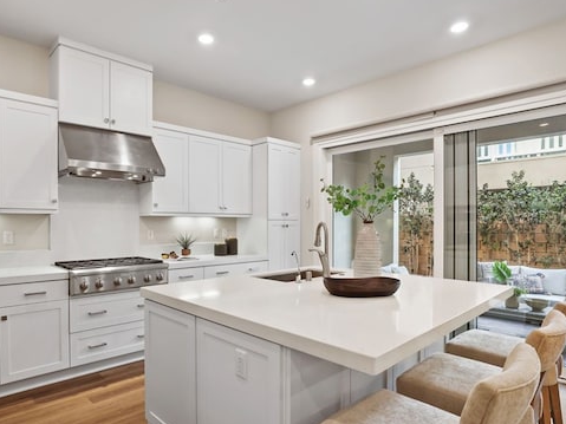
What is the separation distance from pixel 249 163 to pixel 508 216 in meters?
2.84

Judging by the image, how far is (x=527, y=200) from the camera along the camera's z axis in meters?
3.54

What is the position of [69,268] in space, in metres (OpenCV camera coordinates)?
(-1.76, 0.47, 3.00)

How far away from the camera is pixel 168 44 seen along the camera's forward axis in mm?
3425

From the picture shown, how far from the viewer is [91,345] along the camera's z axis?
9.99 ft

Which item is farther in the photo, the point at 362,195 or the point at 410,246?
the point at 410,246

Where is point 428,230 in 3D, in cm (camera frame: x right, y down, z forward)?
(151, 20, 414)

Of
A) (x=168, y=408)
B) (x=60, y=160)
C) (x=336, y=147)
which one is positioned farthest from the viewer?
(x=336, y=147)

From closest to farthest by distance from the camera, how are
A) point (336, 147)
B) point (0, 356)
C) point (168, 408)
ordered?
point (168, 408)
point (0, 356)
point (336, 147)

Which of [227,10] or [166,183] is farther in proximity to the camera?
[166,183]

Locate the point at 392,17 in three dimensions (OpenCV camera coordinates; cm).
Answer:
(85, -152, 314)

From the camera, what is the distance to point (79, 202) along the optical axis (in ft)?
11.7

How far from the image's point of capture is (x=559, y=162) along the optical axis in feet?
11.1

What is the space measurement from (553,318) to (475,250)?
7.44 feet

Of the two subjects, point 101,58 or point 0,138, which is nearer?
point 0,138

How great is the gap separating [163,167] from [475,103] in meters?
2.98

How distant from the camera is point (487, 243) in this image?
374 cm

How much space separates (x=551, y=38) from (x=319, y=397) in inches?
136

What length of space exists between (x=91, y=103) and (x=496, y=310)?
4171 mm

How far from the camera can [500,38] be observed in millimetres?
3542

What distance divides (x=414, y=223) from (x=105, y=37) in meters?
3.50

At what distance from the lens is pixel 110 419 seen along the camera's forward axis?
234cm

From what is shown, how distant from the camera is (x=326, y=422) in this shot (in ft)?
4.17
